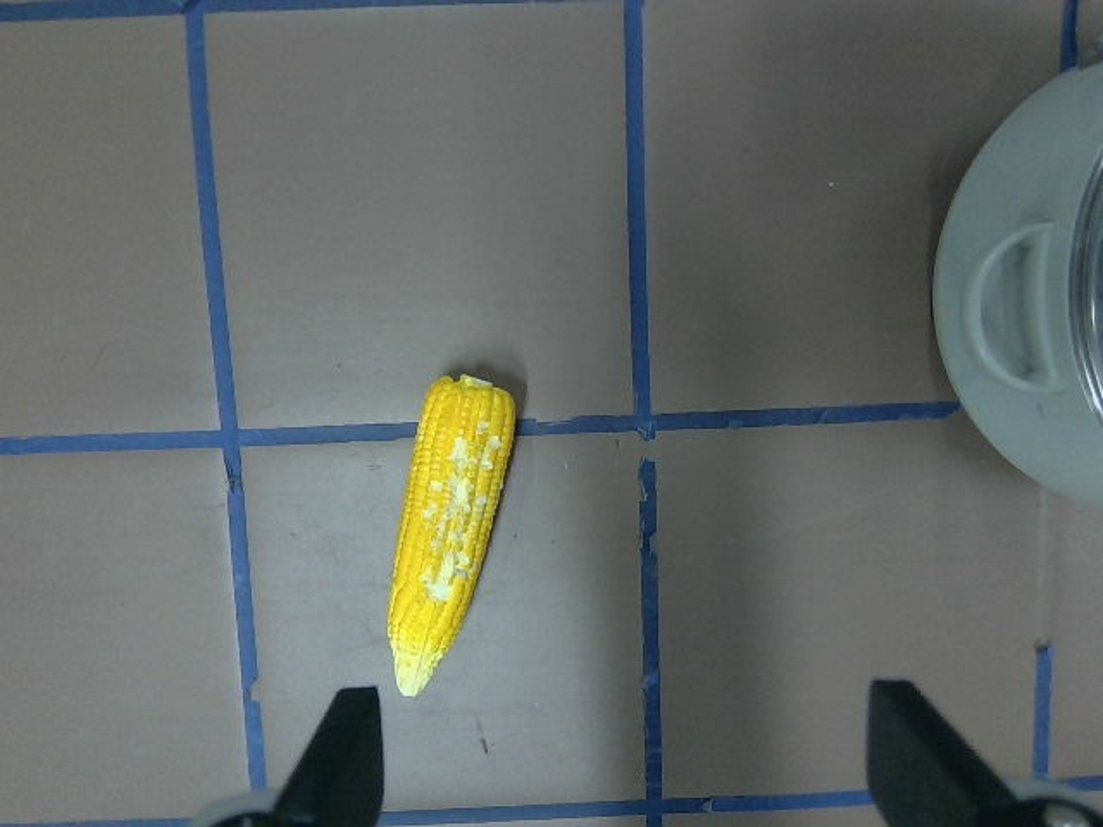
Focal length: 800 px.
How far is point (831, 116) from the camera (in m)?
0.445
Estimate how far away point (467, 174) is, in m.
0.446
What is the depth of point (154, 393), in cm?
45.7
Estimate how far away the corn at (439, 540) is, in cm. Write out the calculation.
Physical span ≈ 18.2 cm
Edge pixels: (403, 692), (478, 379)
Span in the image = √((478 − 403)² + (692 − 379)²) = 322 px
Depth = focal length × physical span / span in the image = 800 × 18.2 / 322 = 45.2 cm
